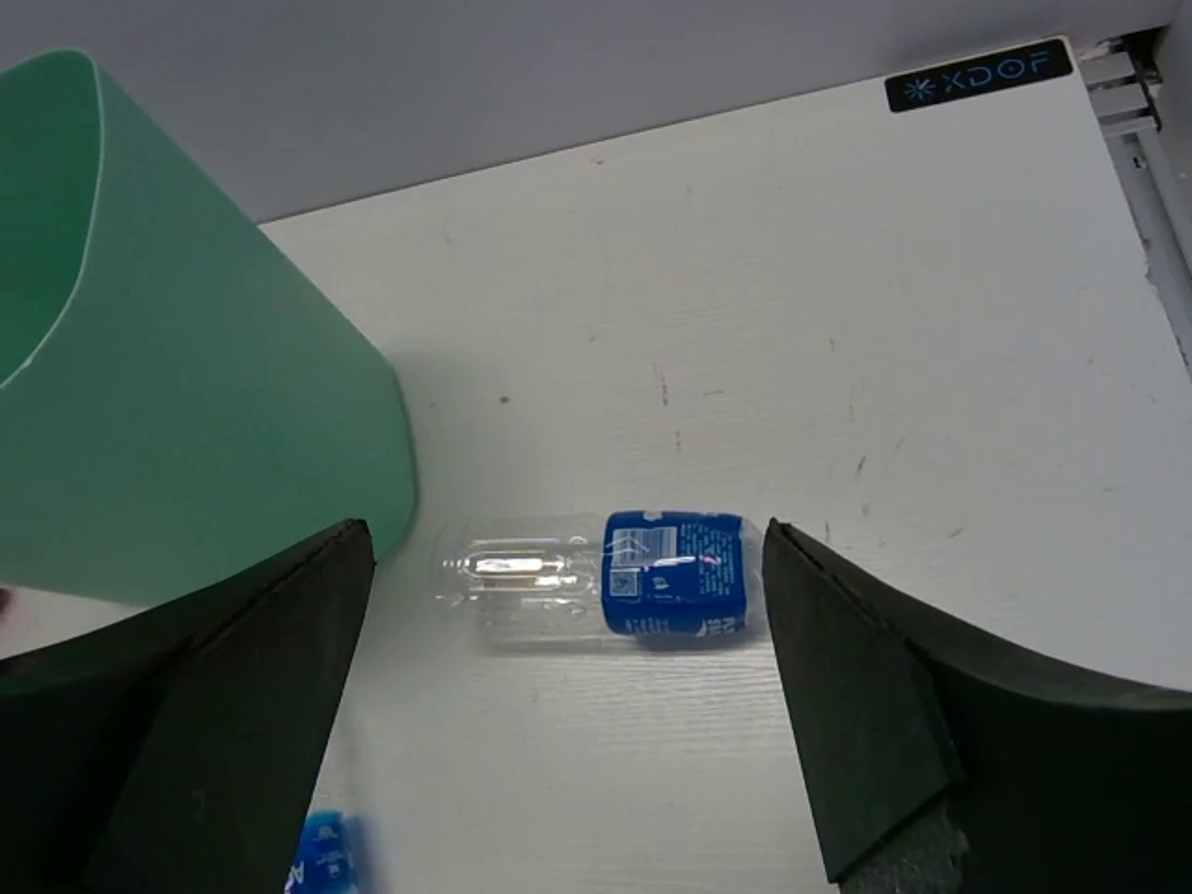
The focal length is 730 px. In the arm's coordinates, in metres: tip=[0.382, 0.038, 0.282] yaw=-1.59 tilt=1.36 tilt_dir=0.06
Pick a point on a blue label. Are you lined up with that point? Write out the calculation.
Blue label: pixel (673, 568)
Spot straight below the gripper: (746, 708)
Offset right in the picture: about -0.022 m
Offset up in the picture: about 0.058 m
Picture right, in the arm's axes = (cos(yaw), sin(yaw)) = (cos(-1.59), sin(-1.59)) = (-0.019, -1.000)
Picture up, in the arm's axes = (-sin(yaw), cos(yaw)) = (1.000, -0.019)
Move = offset right * picture right + offset up * picture up = -0.022 * (-0.019, -1.000) + 0.058 * (1.000, -0.019) = (0.058, 0.021) m
New position = tip + move = (0.382, 0.038) + (0.058, 0.021) = (0.440, 0.059) m
Distance to move = sqrt(0.058^2 + 0.021^2) = 0.062 m
Lined up (within 0.02 m)? 0.062 >= 0.02, so no
